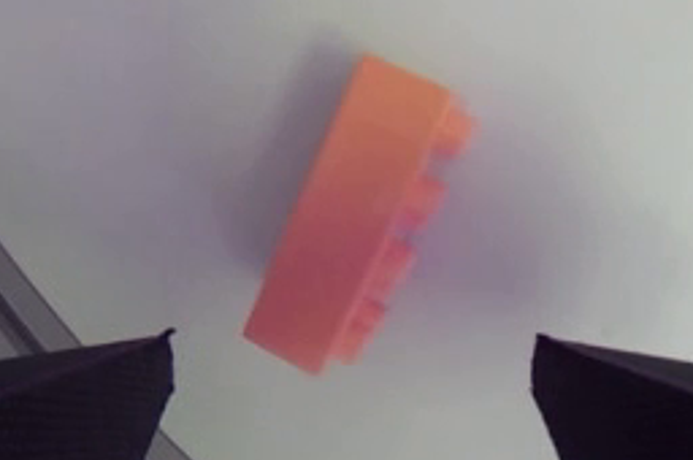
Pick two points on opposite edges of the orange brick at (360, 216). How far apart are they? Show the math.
Actual size ≈ 6.2 cm
Edges: (297, 364), (422, 76)
Size in pixels = √((422 - 297)² + (364 - 76)²) = 314 px
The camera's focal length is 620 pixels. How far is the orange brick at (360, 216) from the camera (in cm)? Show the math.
Depth = focal length · actual size / size in pixels = 620 · 6.2 / 314 = 12.2 cm
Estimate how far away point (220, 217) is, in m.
0.157
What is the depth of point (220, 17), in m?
0.152
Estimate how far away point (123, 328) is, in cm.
16.9
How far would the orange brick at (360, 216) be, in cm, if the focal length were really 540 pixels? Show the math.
Depth = focal length · actual size / size in pixels = 540 · 6.2 / 314 = 10.7 cm
